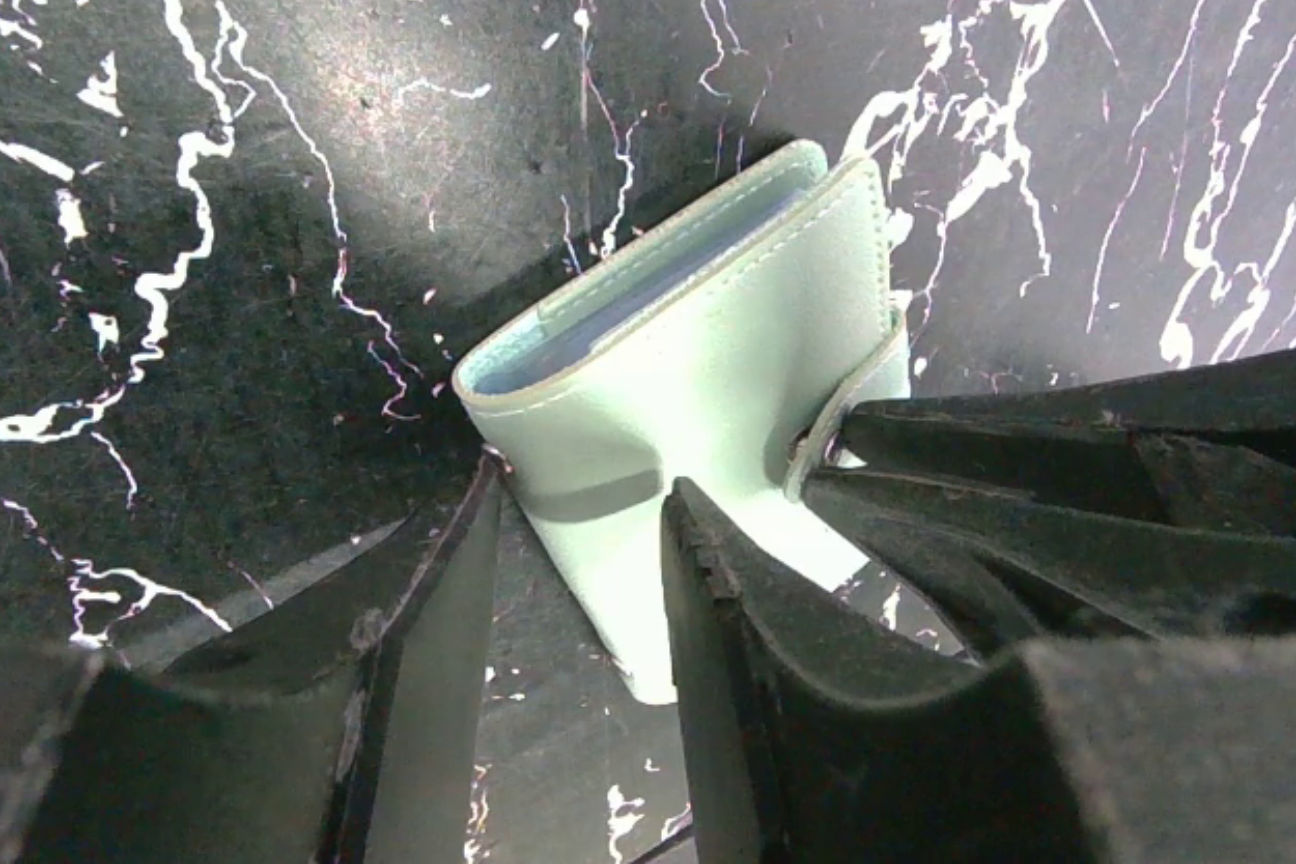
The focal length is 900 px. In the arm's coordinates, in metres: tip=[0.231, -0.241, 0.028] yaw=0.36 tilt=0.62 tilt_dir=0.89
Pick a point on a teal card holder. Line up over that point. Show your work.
Teal card holder: pixel (699, 357)
Going straight down, the gripper lands at: (572, 482)
Gap right in the picture: about 0.019 m
Gap up in the picture: about 0.023 m
Picture right, in the arm's axes = (cos(yaw), sin(yaw)) = (cos(0.36), sin(0.36)) = (0.936, 0.352)
Picture up, in the arm's axes = (-sin(yaw), cos(yaw)) = (-0.352, 0.936)
Move = gap right * picture right + gap up * picture up = 0.019 * (0.936, 0.352) + 0.023 * (-0.352, 0.936) = (0.010, 0.028) m
New position = tip + move = (0.231, -0.241) + (0.010, 0.028) = (0.241, -0.213) m
Distance to move = sqrt(0.010^2 + 0.028^2) = 0.030 m
Lined up to begin with (within 0.02 m)? 0.030 >= 0.02, so no
